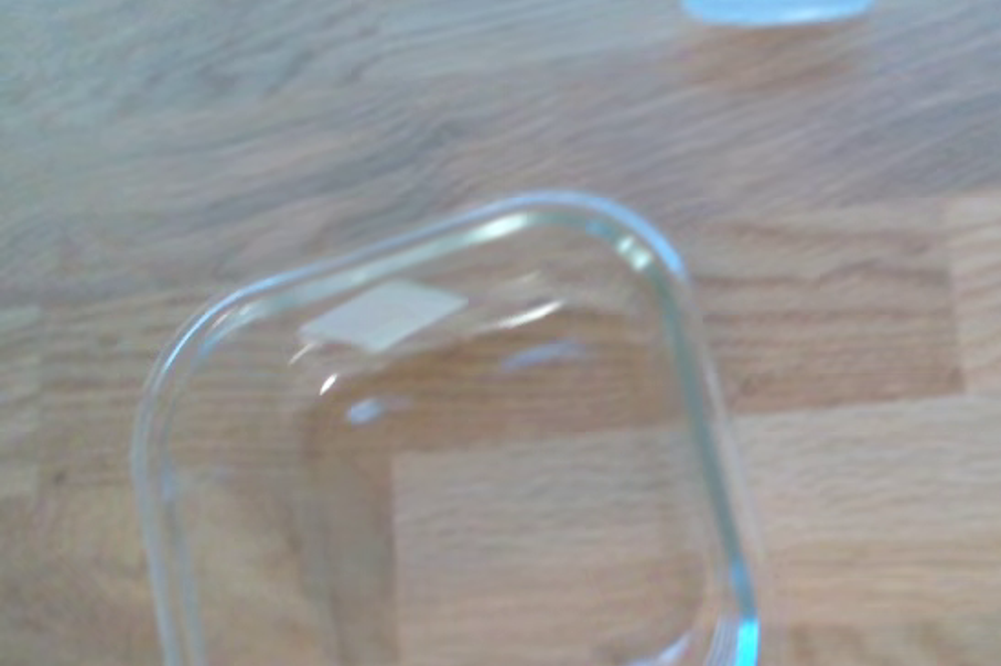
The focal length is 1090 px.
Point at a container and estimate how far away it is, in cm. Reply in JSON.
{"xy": [436, 482], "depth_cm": 29.2}
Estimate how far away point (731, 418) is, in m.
0.285
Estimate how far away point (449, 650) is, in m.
0.285
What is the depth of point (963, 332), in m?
0.282
